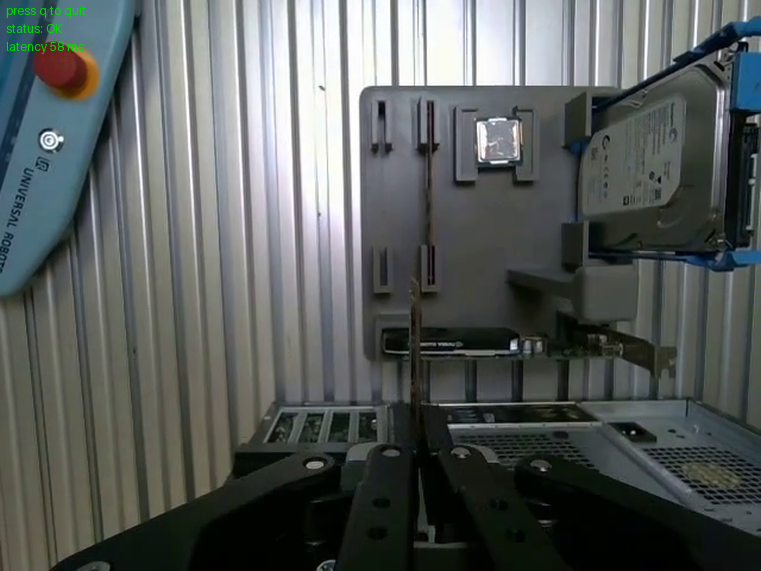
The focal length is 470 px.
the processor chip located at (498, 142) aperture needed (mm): 35
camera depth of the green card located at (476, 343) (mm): 308
